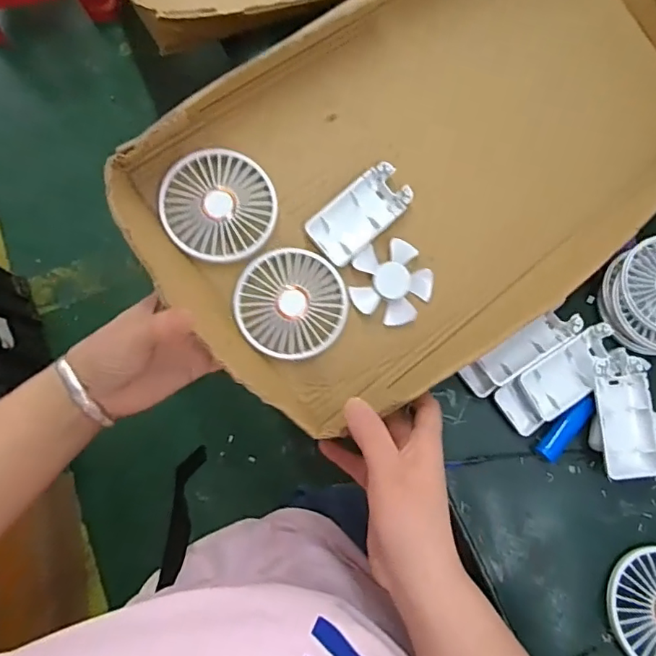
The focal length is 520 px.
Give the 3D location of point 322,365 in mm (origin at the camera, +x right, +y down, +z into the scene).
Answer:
(-1, 27, 434)

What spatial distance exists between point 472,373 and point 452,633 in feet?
0.618

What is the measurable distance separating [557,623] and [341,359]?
262mm

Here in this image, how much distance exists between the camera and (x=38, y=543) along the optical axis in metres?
0.969

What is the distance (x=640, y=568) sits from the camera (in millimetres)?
399

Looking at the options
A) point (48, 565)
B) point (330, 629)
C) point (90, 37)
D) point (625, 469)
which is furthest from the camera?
point (90, 37)

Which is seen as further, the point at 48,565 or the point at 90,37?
the point at 90,37

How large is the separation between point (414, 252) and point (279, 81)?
0.607 feet

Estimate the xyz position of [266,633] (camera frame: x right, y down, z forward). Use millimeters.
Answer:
(-27, 146, 275)

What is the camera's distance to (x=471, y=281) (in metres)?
0.454

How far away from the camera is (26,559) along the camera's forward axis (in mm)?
947

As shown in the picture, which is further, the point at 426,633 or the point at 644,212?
the point at 644,212

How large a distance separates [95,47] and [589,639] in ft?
5.682

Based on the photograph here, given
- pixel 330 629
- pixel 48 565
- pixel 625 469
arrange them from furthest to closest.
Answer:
pixel 48 565 → pixel 625 469 → pixel 330 629

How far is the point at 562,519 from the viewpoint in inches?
16.58

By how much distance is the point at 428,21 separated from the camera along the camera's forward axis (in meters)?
0.452

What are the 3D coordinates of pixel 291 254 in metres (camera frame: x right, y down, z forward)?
(-0.026, -0.062, 0.425)

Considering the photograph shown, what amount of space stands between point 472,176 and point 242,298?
9.39 inches

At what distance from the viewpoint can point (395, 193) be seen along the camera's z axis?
1.449 feet

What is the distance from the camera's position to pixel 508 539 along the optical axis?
0.426 m

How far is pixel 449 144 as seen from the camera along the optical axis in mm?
468

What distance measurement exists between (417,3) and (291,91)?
144mm

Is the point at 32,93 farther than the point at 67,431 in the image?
Yes
